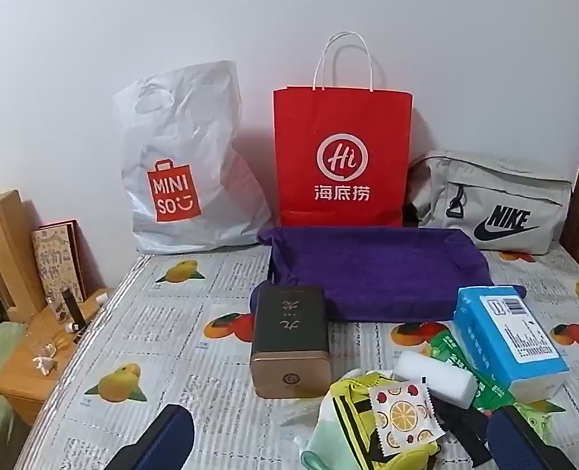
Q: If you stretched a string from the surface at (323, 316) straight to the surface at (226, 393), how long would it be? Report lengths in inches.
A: Just about 5.5 in.
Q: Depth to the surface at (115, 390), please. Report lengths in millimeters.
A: Its depth is about 356 mm.
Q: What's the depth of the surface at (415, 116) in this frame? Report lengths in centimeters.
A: 65.9 cm, roughly.
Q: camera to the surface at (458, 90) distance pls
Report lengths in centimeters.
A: Approximately 62.2 cm.
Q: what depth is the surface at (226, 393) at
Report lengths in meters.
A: 0.352 m.
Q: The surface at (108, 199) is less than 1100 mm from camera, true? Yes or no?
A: yes
